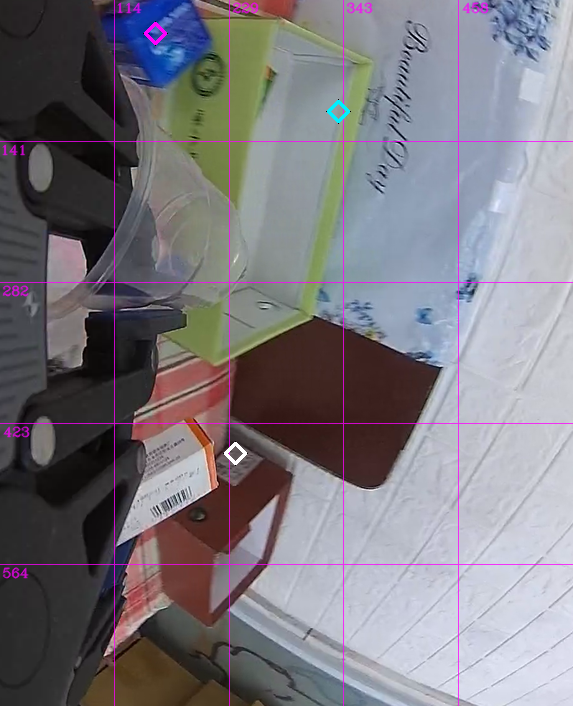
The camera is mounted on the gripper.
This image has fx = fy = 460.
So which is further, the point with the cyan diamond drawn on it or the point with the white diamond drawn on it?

point with the white diamond drawn on it

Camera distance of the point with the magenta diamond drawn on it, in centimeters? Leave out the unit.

22.1

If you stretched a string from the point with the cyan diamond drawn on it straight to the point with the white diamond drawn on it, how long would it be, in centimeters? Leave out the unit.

48.5

